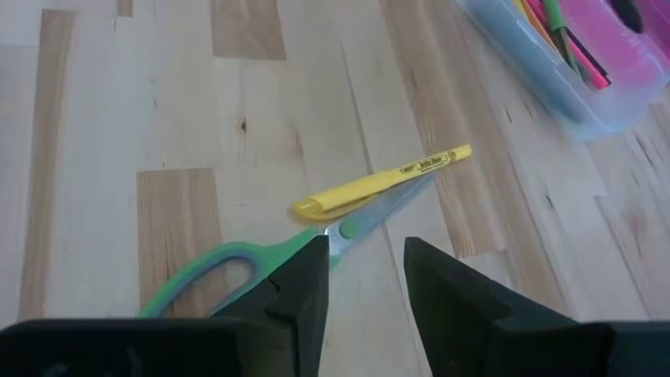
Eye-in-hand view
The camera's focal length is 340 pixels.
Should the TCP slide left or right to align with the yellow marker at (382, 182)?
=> right
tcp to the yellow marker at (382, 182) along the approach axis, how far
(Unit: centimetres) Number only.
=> 10.4
